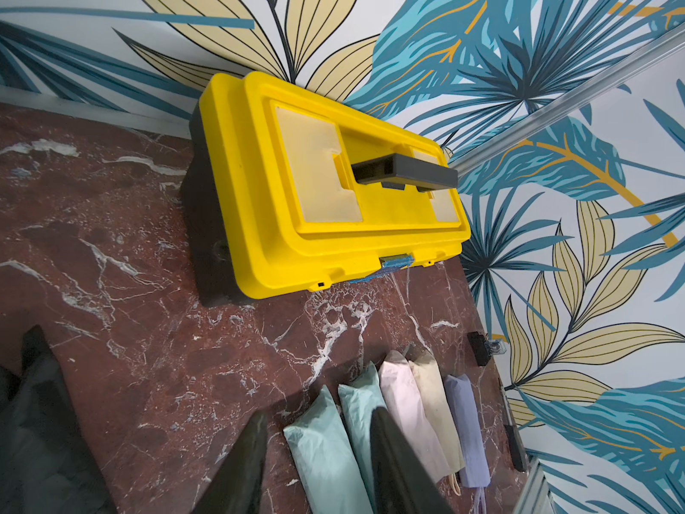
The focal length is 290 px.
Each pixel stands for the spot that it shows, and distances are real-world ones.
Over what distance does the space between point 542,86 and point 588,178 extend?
0.722ft

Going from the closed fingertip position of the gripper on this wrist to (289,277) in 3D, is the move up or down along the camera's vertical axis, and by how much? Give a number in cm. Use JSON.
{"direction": "up", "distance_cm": 3.6}

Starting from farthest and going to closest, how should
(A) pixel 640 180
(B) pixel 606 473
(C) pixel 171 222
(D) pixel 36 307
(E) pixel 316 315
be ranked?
(B) pixel 606 473, (A) pixel 640 180, (E) pixel 316 315, (C) pixel 171 222, (D) pixel 36 307

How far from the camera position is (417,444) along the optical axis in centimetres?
42.9

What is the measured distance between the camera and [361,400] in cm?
38.1

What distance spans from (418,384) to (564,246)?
0.51 m

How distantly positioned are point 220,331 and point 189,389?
2.44 inches

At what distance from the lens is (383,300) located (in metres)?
0.54

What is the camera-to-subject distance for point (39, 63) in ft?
0.82

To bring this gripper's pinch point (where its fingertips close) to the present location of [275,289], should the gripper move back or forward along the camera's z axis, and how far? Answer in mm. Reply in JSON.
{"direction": "forward", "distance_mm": 111}

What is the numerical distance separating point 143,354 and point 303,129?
24.6cm

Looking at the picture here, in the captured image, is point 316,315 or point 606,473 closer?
point 316,315

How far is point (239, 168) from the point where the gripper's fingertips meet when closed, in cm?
17.3

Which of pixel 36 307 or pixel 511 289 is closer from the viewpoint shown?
pixel 36 307

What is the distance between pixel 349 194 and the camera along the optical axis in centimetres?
25.9

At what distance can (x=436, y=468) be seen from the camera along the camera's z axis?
435 mm

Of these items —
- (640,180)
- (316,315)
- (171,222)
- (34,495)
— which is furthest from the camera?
(640,180)

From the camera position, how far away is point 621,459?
0.67 m

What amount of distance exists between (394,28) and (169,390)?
1.531ft

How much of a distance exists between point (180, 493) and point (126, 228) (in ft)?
0.80

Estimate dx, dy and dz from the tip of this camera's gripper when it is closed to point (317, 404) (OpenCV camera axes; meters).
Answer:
(-0.025, 0.119, 0.258)

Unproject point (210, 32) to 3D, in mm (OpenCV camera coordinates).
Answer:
(-138, -218, 286)

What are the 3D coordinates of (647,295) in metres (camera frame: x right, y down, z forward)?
(0.608, 0.072, 0.629)

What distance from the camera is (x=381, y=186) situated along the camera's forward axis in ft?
0.99

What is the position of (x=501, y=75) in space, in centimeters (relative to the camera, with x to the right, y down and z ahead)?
(28.3, -30.6, 54.3)

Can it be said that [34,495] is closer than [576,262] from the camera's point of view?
Yes

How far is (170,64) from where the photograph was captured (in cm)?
29.9
